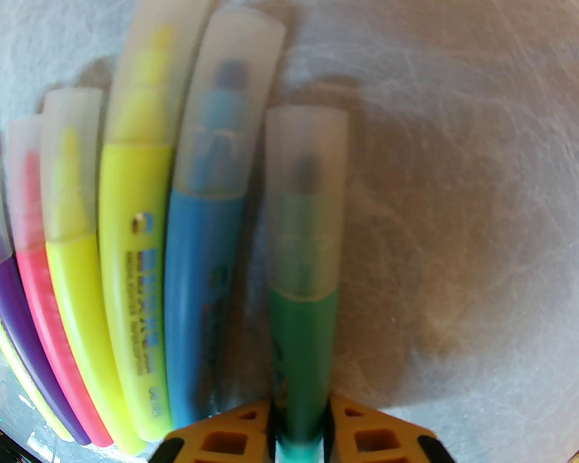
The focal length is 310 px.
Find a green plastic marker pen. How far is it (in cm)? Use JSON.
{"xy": [306, 139], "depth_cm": 5.1}
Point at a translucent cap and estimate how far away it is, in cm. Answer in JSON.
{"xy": [242, 42], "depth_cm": 4.8}
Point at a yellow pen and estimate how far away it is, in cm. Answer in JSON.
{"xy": [71, 110], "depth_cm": 5.0}
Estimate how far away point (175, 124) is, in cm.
5.4
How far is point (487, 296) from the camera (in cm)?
7.4
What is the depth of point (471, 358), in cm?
8.3
